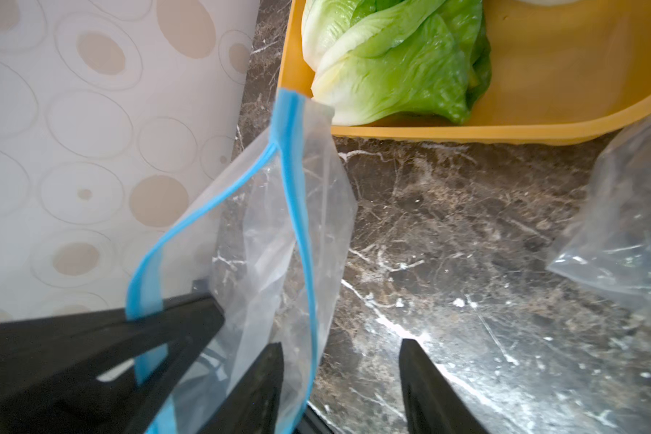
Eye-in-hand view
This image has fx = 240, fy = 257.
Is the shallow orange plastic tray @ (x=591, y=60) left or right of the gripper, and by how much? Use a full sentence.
The arm's lateral step to align the jaws with the shallow orange plastic tray is 19.3 cm to the right.
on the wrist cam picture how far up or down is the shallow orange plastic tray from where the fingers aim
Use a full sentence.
Relative to where the jaws point in the wrist view, the shallow orange plastic tray is 10.4 cm up.
